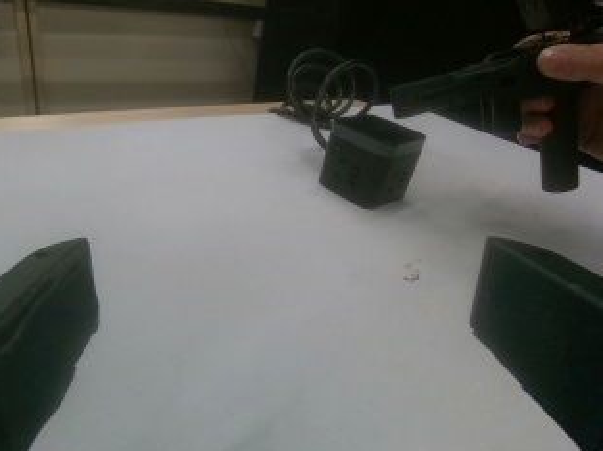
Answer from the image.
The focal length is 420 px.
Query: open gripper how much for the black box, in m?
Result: 0.074
